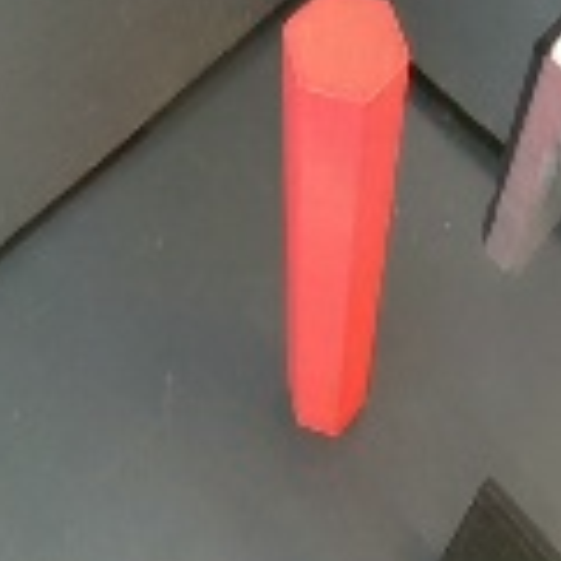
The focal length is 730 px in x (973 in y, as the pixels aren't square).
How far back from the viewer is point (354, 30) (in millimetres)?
184

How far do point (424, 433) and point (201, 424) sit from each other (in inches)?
3.59

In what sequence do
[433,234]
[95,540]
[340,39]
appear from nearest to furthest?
[340,39]
[95,540]
[433,234]

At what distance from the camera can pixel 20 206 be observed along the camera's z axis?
333 mm

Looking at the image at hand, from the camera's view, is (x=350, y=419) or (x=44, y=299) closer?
(x=350, y=419)

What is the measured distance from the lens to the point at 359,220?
0.203 m

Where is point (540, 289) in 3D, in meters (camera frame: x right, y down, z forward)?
(0.117, 0.003, 0.327)

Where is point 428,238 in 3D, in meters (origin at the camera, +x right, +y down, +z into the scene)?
(0.069, -0.015, 0.339)

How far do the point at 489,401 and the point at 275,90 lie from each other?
0.161m

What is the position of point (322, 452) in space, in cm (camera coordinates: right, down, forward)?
(1.7, 5.1, 29.9)

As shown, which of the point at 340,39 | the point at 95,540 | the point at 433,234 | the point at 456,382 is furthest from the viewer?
the point at 433,234

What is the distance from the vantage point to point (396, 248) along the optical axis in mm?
337

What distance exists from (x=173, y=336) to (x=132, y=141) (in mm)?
87

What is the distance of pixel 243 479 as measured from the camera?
0.967ft

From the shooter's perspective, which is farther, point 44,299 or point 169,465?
point 44,299

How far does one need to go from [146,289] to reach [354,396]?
0.105m

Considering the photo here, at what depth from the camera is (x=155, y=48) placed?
358 millimetres

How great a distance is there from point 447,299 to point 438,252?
0.019m

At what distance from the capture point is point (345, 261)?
0.214m

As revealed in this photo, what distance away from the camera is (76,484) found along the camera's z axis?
0.968 ft

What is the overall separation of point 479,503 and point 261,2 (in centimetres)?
23.1

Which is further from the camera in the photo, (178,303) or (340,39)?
(178,303)

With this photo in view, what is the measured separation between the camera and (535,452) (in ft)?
0.973
